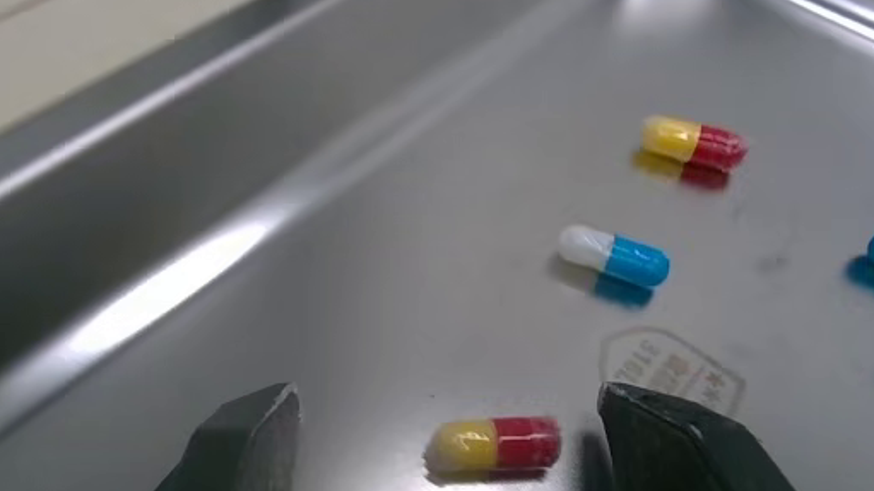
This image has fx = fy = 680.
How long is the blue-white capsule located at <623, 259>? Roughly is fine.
0.02m
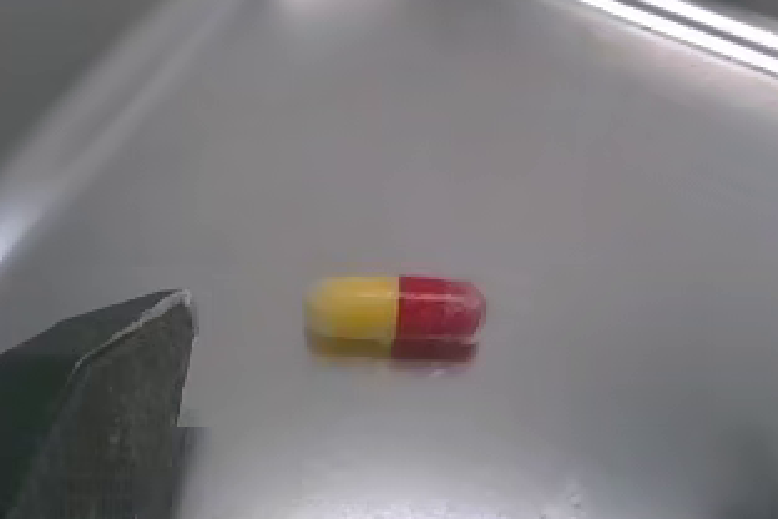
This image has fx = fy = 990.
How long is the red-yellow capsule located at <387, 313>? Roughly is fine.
0.02m
